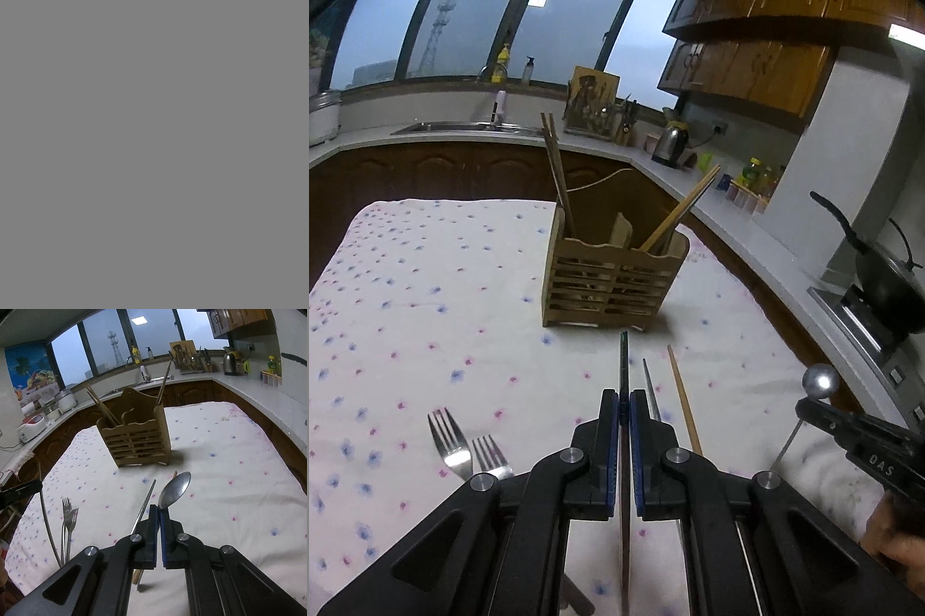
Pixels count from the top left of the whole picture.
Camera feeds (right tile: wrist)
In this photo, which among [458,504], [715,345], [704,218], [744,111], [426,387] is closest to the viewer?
[458,504]

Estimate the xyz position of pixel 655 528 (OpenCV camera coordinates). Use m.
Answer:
(0.030, 0.174, 0.184)

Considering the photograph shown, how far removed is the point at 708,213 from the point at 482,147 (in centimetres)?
101.9

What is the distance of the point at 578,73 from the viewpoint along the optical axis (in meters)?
1.303

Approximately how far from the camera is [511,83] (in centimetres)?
132.6

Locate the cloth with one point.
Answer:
(397, 303)

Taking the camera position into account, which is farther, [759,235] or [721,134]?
[721,134]

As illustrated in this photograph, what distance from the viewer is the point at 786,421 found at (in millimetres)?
327

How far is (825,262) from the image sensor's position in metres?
0.786

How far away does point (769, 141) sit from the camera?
1221 mm

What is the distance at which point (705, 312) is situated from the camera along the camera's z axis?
1.493ft

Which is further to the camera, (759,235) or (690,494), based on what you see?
(759,235)

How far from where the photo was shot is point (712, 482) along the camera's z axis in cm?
6.3

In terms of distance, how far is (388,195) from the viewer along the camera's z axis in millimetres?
1048

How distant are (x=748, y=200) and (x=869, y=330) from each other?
812 millimetres

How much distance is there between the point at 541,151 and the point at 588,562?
1.416 m

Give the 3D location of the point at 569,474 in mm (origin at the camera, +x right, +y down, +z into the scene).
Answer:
(-13, 44, 68)

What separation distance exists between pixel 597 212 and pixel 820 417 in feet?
1.086
